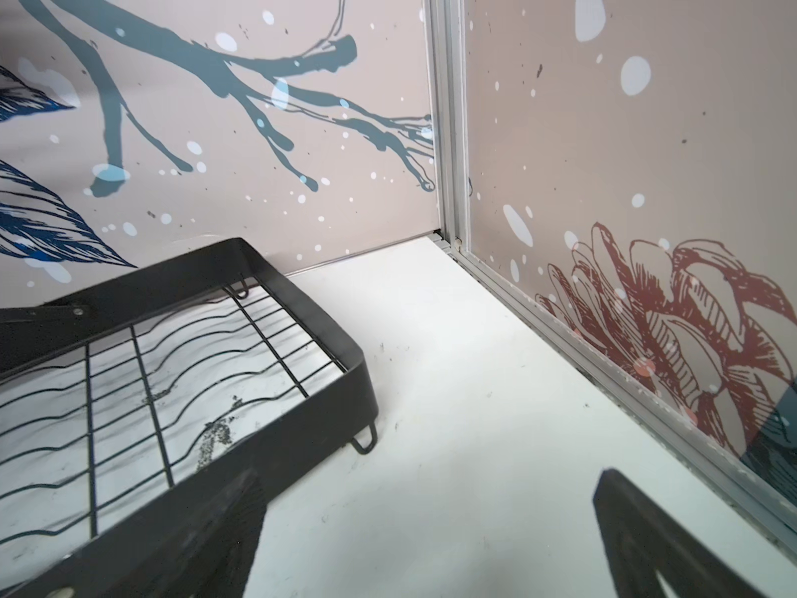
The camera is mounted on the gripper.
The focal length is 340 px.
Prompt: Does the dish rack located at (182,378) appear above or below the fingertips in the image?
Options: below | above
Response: above

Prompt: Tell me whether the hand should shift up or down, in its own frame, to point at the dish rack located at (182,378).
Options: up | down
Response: down

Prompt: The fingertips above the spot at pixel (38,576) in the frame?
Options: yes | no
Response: yes

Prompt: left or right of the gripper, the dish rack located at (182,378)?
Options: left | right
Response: left

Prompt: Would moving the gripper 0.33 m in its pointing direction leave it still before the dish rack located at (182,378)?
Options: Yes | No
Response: No

